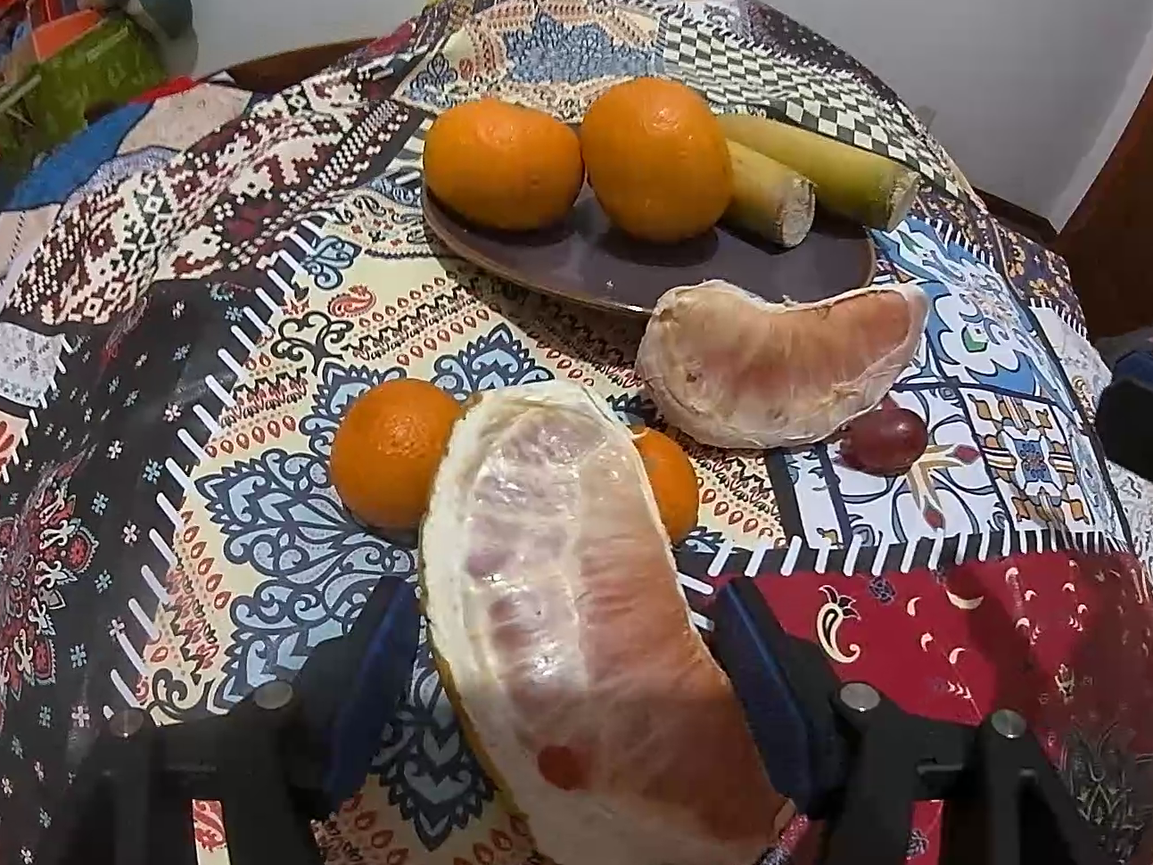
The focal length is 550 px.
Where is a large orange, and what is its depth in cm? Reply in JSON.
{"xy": [654, 147], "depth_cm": 16.6}
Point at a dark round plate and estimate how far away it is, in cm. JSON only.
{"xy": [585, 259], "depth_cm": 19.9}
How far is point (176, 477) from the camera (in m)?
0.121
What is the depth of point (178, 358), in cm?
14.0
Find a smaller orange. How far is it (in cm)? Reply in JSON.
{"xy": [391, 437], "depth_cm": 11.9}
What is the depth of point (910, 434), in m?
0.150
